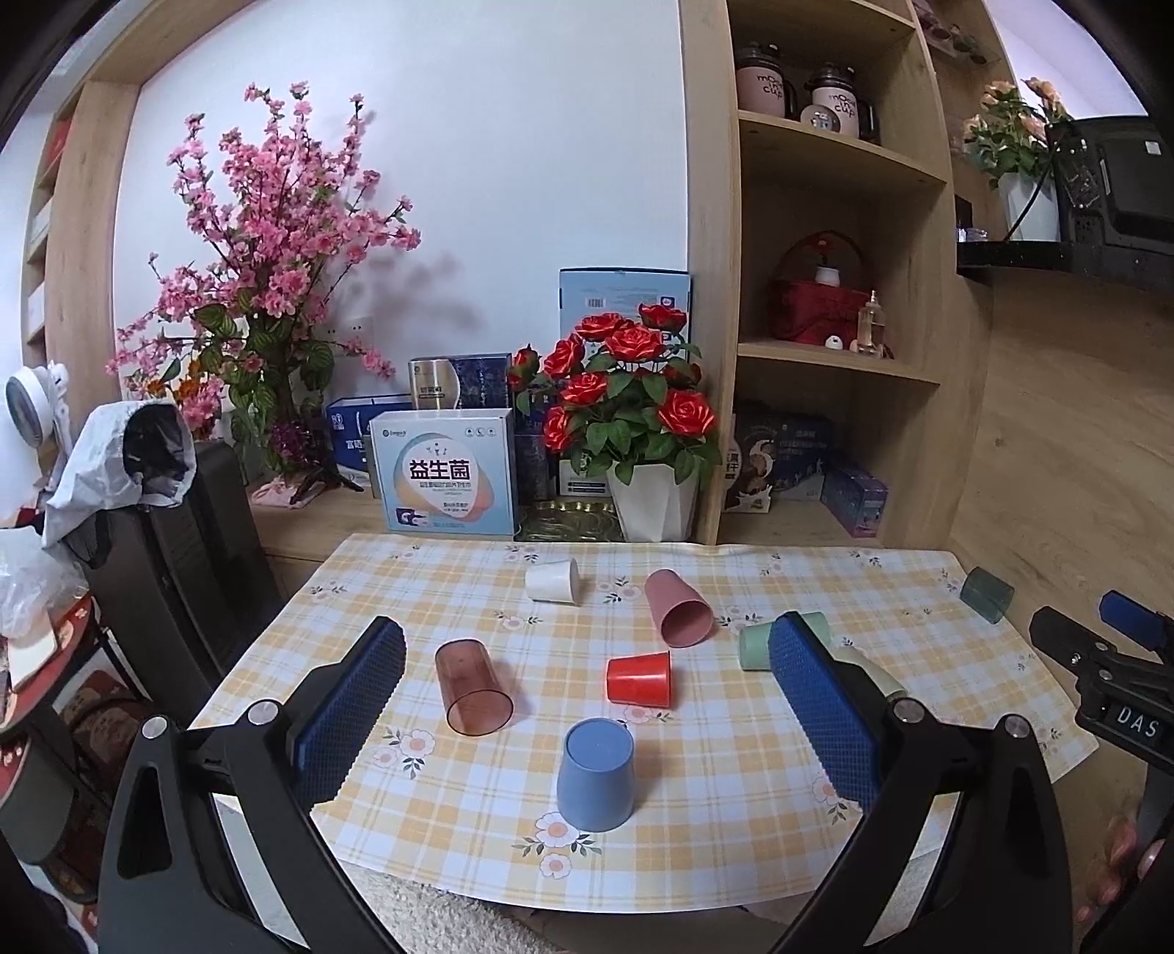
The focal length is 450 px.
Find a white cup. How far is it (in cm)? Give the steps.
Location: (548, 581)
Endpoints: (525, 581), (578, 581)
Size in the image = 578 − 525 = 53 px
Actual size ≈ 7.6 cm
Distance from the camera = focal length × actual size ÷ size in the image = 450 × 7.6 ÷ 53 = 64.5 cm
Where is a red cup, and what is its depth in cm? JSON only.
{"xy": [637, 680], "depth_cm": 44.5}
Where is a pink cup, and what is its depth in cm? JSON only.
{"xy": [682, 617], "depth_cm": 59.3}
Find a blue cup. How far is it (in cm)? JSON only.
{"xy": [596, 773], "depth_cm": 28.9}
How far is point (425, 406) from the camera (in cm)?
90.9
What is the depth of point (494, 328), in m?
1.01
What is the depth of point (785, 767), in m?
0.37
